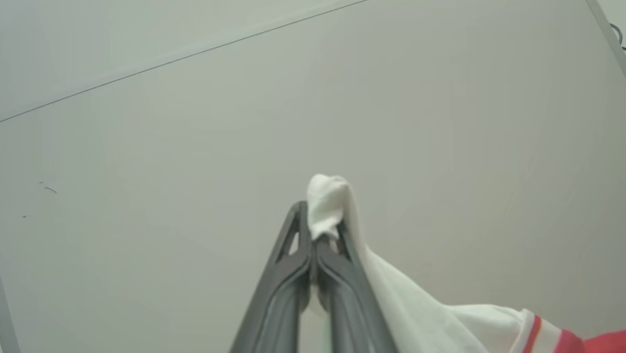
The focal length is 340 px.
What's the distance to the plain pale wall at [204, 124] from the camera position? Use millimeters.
Estimated at 537 mm.

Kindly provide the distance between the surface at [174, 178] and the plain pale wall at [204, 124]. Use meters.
0.099 m or so.

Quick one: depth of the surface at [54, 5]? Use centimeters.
Depth: 56.1 cm.

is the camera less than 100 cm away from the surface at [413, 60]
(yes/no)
Yes

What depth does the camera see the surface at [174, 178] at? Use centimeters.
I'd estimate 51.9 cm.

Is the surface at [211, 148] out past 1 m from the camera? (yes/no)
No

